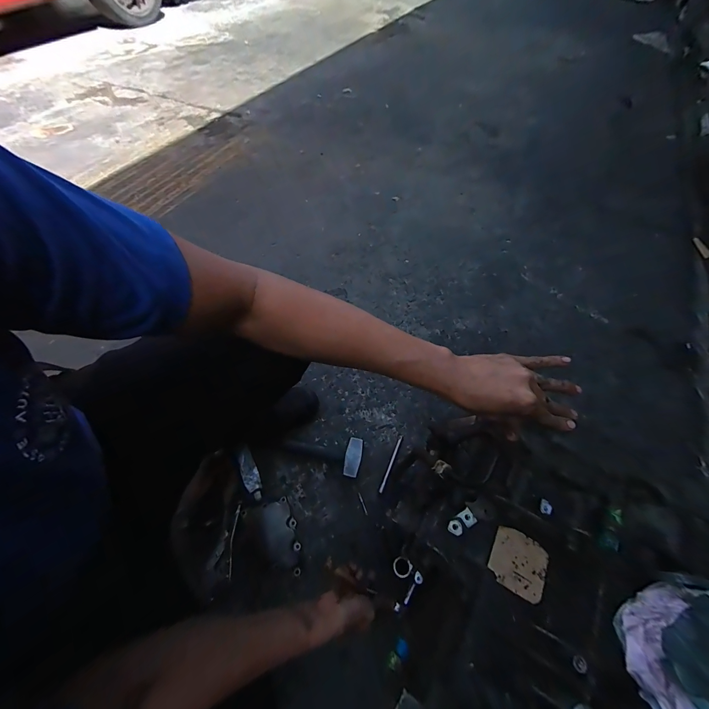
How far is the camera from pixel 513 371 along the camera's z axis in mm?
350

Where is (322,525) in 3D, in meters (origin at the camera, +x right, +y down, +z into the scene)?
(-0.072, 0.379, 0.687)

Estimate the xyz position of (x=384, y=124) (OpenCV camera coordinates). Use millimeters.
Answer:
(170, -1279, 1723)

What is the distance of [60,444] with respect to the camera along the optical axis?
21.8cm

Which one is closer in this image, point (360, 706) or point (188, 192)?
point (360, 706)

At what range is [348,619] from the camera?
476 mm

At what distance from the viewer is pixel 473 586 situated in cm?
38.7

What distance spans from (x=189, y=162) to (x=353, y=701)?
1915 millimetres

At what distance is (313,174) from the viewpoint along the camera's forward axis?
4.650 ft

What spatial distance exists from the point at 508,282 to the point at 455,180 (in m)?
0.663

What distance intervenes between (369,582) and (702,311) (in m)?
1.450

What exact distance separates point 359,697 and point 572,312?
1141 mm

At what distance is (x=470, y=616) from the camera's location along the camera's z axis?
1.216 feet

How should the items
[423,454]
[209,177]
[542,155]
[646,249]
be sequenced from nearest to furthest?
[423,454] → [646,249] → [209,177] → [542,155]

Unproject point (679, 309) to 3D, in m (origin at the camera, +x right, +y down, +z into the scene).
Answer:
(1.105, -0.153, 1.053)

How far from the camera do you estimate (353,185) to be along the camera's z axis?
139.1 cm

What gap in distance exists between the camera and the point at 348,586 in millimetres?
525

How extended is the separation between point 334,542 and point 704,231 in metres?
1.901

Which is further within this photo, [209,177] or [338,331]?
[209,177]

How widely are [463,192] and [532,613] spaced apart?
148.7 cm

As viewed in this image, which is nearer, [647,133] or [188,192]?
[188,192]

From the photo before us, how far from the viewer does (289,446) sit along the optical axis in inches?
30.17

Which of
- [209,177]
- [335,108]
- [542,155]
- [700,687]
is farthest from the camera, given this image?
[335,108]
